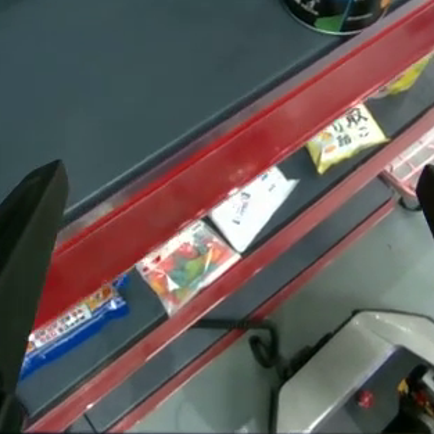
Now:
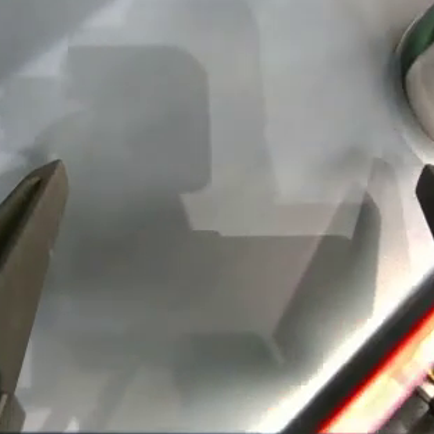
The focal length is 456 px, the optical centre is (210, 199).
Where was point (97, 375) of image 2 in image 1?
[152, 64]
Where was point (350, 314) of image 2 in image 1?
[284, 50]
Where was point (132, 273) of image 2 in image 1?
[174, 28]
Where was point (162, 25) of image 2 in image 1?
out of view
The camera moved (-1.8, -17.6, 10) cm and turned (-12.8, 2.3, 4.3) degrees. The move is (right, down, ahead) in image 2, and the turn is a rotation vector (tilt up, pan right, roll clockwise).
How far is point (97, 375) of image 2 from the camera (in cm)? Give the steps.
Same point in image 1: (152, 64)
Lens distortion: small
Without the rotation = (152, 64) rotated by (12.8, -2.3, -4.3) degrees = (111, -52)
Shift in y = -52 - 375 = -427 px
Pixels from centre = -52 - 199 = -251 px
Depth = (focal length * move down - pixels from centre * move ahead) / shift = (456 * (-17.6) - (-251) * 10) / (-427) = (-8025.6 - (-2510)) / (-427) = -5515.6 / (-427) = 12.9 cm
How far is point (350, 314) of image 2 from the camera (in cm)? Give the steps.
Same point in image 1: (284, 50)
Lens distortion: small
Without the rotation = (284, 50) rotated by (12.8, -2.3, -4.3) degrees = (256, -78)
Shift in y = -78 - 314 = -392 px
Pixels from centre = -78 - 199 = -277 px
Depth = (focal length * move down - pixels from centre * move ahead) / shift = (456 * (-17.6) - (-277) * 10) / (-392) = (-8025.6 - (-2770)) / (-392) = -5255.6 / (-392) = 13.4 cm
